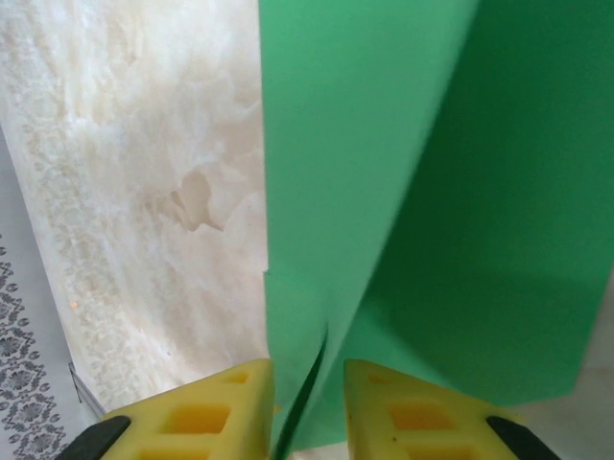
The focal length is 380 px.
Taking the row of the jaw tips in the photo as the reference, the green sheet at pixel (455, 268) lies above it.
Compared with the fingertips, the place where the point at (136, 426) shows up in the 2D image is lower.
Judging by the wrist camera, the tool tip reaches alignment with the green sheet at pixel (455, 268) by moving up.
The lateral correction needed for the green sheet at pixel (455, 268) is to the right.
